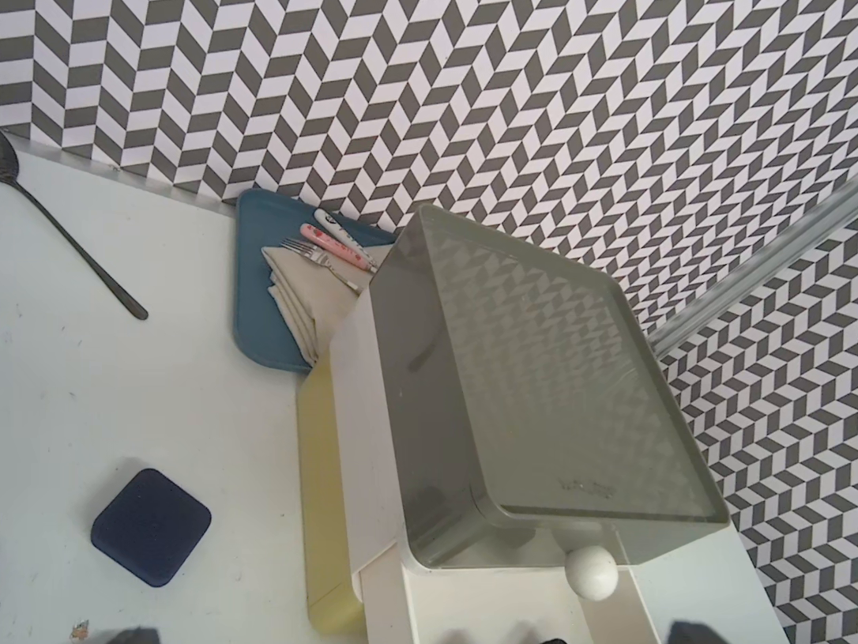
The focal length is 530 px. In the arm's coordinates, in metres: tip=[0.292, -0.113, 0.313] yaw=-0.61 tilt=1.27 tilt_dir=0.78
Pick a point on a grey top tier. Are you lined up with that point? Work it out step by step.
Grey top tier: pixel (540, 428)
Going straight down, the gripper lands: below the image
Offset right in the image ≈ 0.149 m
Offset up in the image ≈ 0.143 m
Image right, in the arm's axes = (cos(yaw), sin(yaw)) = (cos(-0.61), sin(-0.61)) = (0.820, -0.573)
Image up, in the arm's axes = (-sin(yaw), cos(yaw)) = (0.573, 0.820)
Move = offset right × image right + offset up × image up = 0.149 × (0.820, -0.573) + 0.143 × (0.573, 0.820) = (0.204, 0.032) m
Goal = tip + move = (0.292, -0.113) + (0.204, 0.032) = (0.496, -0.081) m
Length of the move = √(0.204² + 0.032²) = 0.206 m
Lined up (within 0.02 m)? 0.206 ≥ 0.02, so no
